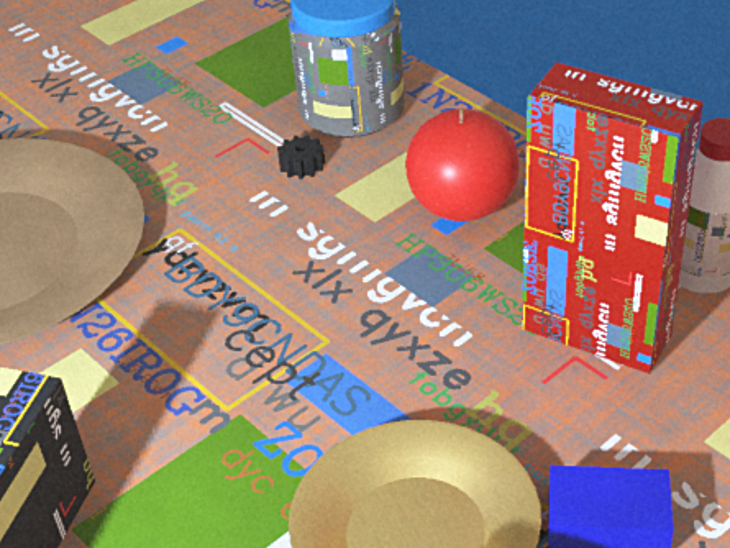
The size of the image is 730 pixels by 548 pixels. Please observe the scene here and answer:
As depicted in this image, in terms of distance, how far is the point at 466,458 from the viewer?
31.01 inches

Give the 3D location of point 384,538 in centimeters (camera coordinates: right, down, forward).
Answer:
(1.2, 15.4, 75.9)

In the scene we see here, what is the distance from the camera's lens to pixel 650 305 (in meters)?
0.806

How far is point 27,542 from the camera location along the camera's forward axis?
0.738 metres

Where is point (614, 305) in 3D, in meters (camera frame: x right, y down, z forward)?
(0.158, 0.020, 0.823)

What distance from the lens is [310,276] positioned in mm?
937

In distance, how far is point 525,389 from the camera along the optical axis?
2.765 ft

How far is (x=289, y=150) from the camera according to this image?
1.023 m

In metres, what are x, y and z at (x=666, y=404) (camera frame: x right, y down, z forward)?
(0.193, 0.083, 0.825)

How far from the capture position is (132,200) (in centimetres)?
98.7

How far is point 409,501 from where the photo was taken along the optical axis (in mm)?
778

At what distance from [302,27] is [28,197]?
0.247 metres

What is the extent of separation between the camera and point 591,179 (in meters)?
0.768
